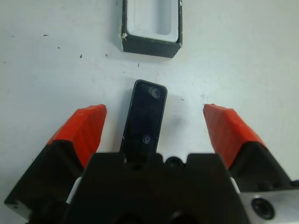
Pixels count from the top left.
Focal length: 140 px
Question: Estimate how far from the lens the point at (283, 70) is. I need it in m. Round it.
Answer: Close to 0.17 metres.

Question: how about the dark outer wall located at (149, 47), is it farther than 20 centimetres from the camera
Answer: no

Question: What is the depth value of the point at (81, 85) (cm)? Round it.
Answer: The depth is 11 centimetres.

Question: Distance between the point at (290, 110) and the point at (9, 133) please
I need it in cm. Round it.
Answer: ~29 centimetres

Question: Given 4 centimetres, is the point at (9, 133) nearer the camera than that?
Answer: no

